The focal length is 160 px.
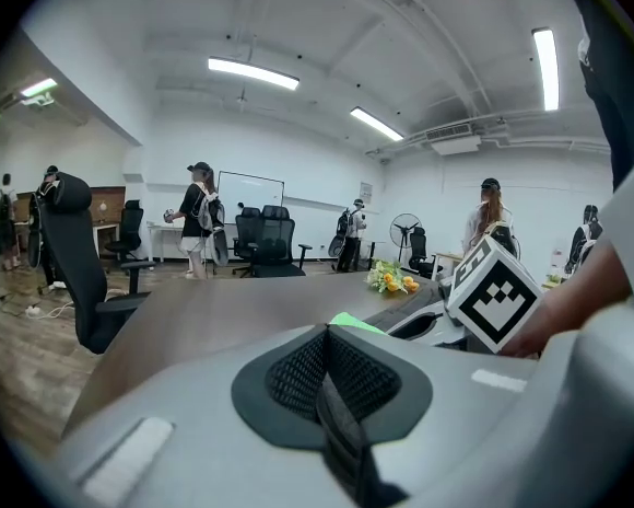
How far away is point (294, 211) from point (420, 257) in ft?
8.708

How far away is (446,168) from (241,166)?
4.287 metres

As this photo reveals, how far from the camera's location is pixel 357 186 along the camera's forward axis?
3.983m

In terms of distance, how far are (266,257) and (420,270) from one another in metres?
2.573

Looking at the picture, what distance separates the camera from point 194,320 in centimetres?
30.9

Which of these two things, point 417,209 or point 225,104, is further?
point 417,209

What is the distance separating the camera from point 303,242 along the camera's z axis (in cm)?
370.5

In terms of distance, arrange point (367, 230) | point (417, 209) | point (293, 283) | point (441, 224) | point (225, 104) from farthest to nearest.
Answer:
point (367, 230)
point (417, 209)
point (441, 224)
point (225, 104)
point (293, 283)

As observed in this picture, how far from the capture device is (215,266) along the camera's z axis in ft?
9.035

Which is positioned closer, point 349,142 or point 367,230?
point 349,142

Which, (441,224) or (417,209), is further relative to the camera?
(417,209)

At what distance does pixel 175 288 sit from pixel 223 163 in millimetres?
3090

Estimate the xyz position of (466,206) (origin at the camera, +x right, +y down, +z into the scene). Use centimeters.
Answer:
(297.2, -92.4, 252.0)

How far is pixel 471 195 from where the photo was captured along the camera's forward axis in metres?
2.396

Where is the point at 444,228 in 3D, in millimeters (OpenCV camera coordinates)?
(2711, -527, 2959)

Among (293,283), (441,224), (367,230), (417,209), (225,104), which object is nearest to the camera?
(293,283)

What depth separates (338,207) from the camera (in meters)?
3.887

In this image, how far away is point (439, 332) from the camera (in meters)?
0.136

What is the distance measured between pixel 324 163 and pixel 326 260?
2.281m

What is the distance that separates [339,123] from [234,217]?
285.3 cm

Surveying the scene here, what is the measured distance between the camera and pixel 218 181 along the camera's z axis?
239.9 cm

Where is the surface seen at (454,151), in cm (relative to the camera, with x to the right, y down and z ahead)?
(268.0, -198.8, 230.9)

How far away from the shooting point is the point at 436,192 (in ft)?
9.991
